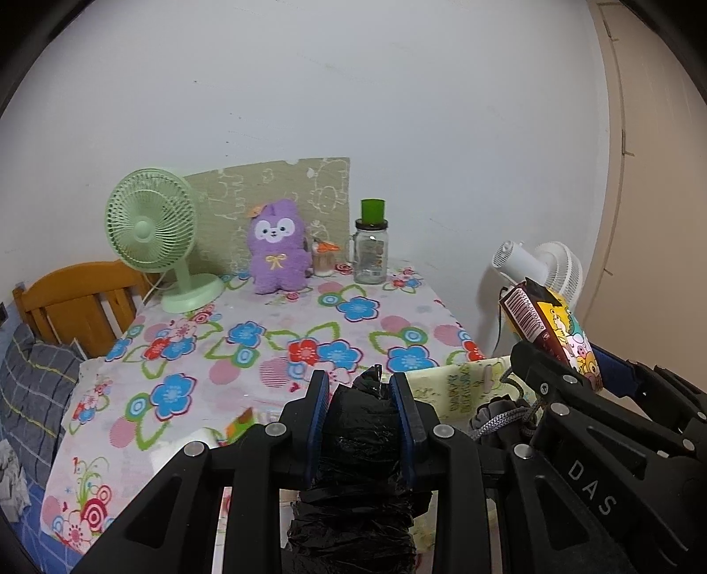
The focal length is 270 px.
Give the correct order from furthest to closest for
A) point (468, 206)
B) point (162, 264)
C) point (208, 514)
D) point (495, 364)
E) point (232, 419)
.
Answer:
point (468, 206) → point (162, 264) → point (232, 419) → point (495, 364) → point (208, 514)

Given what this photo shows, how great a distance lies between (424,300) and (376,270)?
0.411ft

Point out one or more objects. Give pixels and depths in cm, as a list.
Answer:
- green lid (373, 212): 54.1 cm
- flower-patterned tablecloth (274, 336): 45.2 cm
- fuzzy purple plush toy (276, 247): 55.8 cm
- mint green desk fan (153, 225): 37.4 cm

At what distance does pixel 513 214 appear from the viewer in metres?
0.73

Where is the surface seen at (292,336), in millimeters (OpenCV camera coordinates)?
(-109, 47, 452)

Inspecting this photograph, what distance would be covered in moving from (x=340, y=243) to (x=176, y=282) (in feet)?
1.47

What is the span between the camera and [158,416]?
286 millimetres

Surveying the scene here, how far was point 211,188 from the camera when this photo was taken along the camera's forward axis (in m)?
0.56

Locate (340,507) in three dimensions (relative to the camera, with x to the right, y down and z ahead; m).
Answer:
(-0.006, 0.069, 0.075)

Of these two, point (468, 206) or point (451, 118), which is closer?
point (451, 118)

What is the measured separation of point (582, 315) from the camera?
91.4 centimetres

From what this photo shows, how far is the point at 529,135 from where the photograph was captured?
589 millimetres

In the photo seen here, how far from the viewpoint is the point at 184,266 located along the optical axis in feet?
1.75

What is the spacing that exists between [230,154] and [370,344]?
54.7 cm

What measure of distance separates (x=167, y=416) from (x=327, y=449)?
13.25 inches

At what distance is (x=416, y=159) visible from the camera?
613 millimetres

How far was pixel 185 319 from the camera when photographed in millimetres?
486

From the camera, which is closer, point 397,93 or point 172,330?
point 172,330
